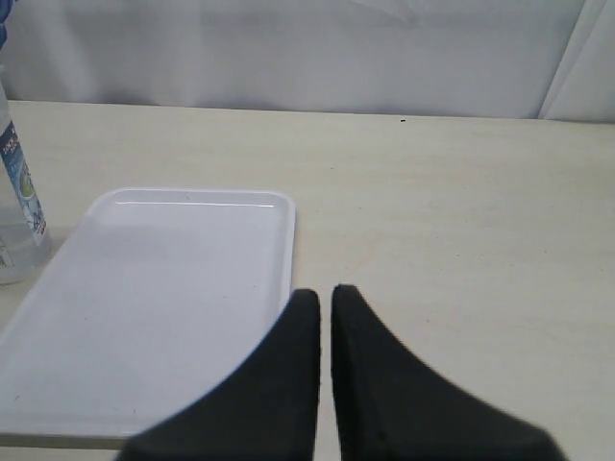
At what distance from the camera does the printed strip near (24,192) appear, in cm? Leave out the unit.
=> 38.0
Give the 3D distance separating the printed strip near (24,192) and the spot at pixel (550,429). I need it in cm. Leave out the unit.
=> 41.2
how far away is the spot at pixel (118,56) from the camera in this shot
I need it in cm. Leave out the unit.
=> 67.9
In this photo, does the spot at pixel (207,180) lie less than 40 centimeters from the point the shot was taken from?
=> No.
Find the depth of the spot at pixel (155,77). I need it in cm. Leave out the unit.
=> 69.4
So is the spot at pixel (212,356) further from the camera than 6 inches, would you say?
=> Yes.
